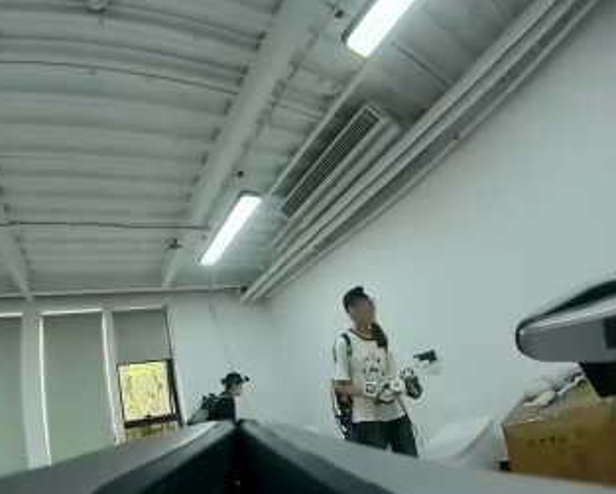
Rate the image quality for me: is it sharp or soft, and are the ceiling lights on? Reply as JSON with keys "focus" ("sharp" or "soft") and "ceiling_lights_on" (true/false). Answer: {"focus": "soft", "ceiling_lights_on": true}
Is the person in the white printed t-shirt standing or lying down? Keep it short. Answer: standing
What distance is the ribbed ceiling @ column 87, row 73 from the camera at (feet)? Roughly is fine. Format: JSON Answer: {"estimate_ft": 4}
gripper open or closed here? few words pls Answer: can't tell from this view
